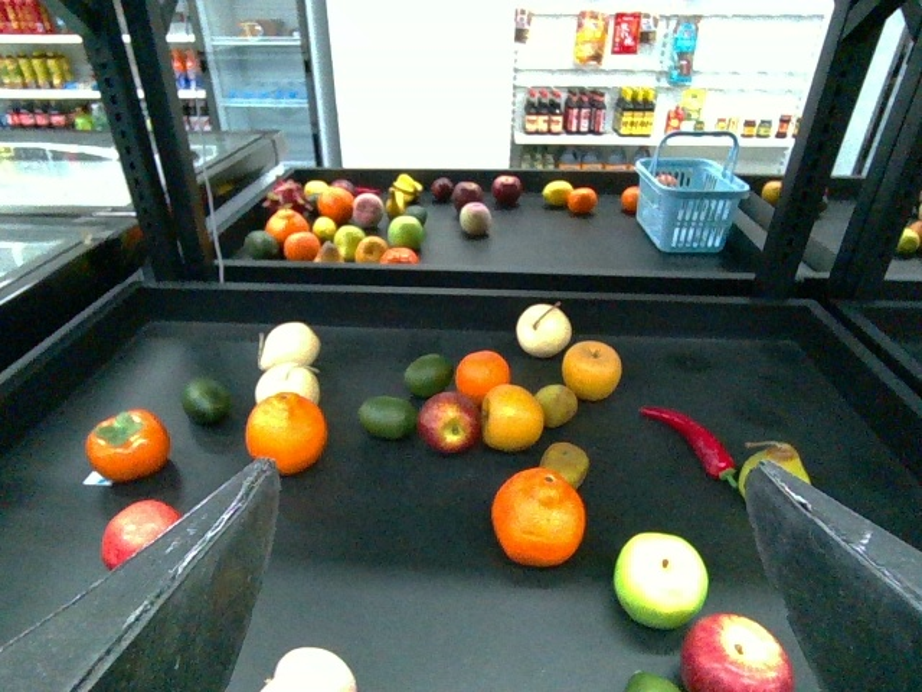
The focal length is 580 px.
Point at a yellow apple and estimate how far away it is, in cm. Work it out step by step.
Location: (589, 369)
Edge pixels: (592, 340), (592, 401)
Apparent size = 401 - 340 = 61 px
Real size ≈ 9.2 cm
Depth = focal length × real size / apparent size = 580 × 9.2 / 61 = 87.5 cm
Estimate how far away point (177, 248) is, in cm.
102.6
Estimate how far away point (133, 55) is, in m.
0.856
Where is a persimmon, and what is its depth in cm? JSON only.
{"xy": [127, 443], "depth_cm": 67.1}
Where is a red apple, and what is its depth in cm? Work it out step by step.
Location: (450, 421)
Edge pixels: (418, 422), (479, 422)
Apparent size = 479 - 418 = 61 px
Real size ≈ 7.7 cm
Depth = focal length × real size / apparent size = 580 × 7.7 / 61 = 73.2 cm
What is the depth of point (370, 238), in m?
1.299
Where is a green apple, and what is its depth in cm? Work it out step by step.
Location: (660, 580)
Edge pixels: (612, 580), (709, 580)
Apparent size = 709 - 612 = 97 px
Real size ≈ 8.7 cm
Depth = focal length × real size / apparent size = 580 × 8.7 / 97 = 52.0 cm
